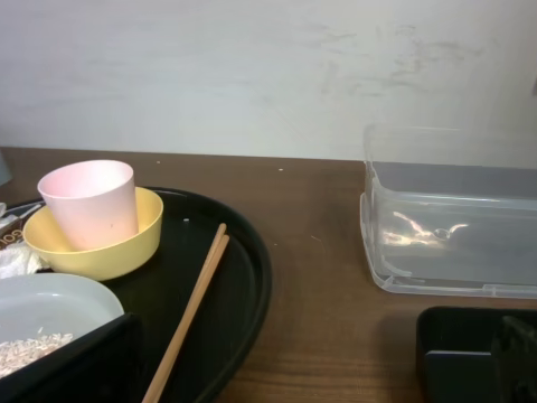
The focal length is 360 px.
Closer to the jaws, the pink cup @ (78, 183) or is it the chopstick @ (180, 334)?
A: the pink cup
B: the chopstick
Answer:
B: the chopstick
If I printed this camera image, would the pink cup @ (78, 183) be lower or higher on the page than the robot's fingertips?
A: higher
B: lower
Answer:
A: higher
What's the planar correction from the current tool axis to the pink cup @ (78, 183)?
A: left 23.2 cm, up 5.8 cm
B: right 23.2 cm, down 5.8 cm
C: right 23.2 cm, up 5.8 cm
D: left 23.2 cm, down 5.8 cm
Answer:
D: left 23.2 cm, down 5.8 cm
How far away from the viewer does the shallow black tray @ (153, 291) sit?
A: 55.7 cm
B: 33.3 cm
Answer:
B: 33.3 cm
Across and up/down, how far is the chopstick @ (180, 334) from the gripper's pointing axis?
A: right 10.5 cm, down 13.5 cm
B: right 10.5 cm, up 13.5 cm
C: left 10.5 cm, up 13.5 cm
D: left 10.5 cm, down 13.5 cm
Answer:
D: left 10.5 cm, down 13.5 cm
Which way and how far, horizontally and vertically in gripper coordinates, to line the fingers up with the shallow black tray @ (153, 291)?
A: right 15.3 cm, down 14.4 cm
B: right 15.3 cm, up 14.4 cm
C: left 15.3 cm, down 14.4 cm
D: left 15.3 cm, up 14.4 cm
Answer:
C: left 15.3 cm, down 14.4 cm
